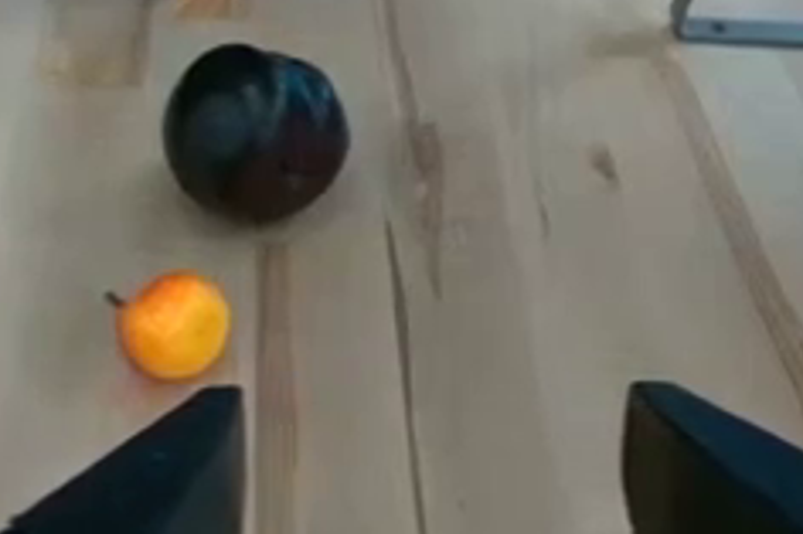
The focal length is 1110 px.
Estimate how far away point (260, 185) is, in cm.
34.9
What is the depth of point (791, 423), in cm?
33.7
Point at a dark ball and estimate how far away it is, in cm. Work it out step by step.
Location: (260, 137)
Opposite edges: (165, 113), (343, 158)
Size in pixels = √((343 - 165)² + (158 - 113)²) = 184 px
Physical size ≈ 5.8 cm
Depth = focal length · physical size / size in pixels = 1110 · 5.8 / 184 = 35.0 cm
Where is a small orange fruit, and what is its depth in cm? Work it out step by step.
Location: (175, 318)
Opposite edges: (125, 347), (229, 306)
Size in pixels = √((229 - 125)² + (347 - 306)²) = 112 px
Physical size ≈ 3.2 cm
Depth = focal length · physical size / size in pixels = 1110 · 3.2 / 112 = 31.7 cm
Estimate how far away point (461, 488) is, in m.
0.312
